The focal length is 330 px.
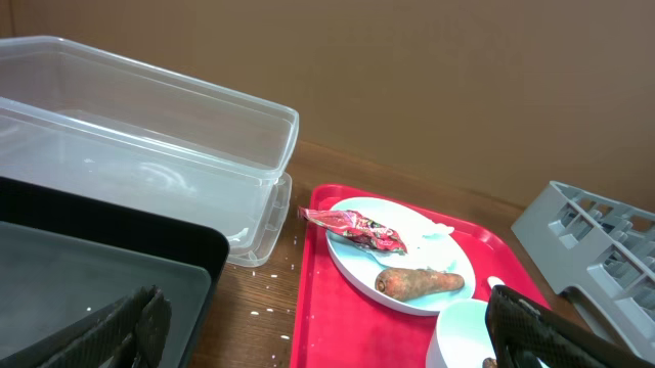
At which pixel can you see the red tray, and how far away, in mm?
(306, 296), 309 mm

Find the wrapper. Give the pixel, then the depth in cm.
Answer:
(357, 227), 37.2 cm

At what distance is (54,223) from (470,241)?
1.604ft

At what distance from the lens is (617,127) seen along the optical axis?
59.0cm

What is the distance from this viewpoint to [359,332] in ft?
0.964

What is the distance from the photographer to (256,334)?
0.265 meters

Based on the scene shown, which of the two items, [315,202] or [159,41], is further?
[159,41]

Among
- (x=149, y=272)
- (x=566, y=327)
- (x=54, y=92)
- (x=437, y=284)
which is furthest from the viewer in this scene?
(x=54, y=92)

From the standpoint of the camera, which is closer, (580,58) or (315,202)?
(315,202)

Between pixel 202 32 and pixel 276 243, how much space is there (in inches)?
15.18

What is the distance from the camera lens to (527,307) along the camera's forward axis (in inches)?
3.04

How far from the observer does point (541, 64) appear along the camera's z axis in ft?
1.781

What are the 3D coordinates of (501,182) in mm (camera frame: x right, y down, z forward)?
(342, -5, 649)

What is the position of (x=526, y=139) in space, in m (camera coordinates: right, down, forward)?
(0.365, -0.084, 0.606)

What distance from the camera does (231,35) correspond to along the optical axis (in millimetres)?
534

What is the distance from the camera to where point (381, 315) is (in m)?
0.318

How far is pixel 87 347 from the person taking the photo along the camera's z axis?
0.065 metres

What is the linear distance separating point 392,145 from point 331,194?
209mm

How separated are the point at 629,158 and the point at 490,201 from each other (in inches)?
10.48
